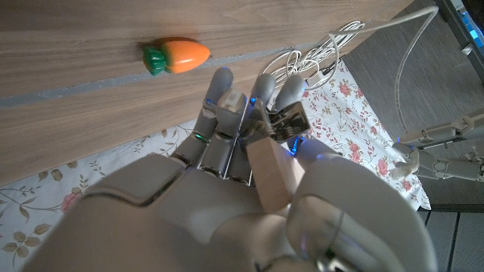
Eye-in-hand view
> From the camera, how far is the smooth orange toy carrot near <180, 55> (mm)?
224 mm
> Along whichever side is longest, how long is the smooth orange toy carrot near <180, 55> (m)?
0.090 m
